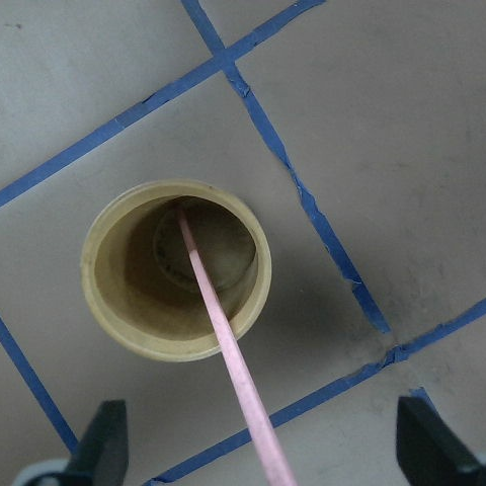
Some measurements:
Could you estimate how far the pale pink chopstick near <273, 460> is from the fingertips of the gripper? Looks like 2 centimeters.
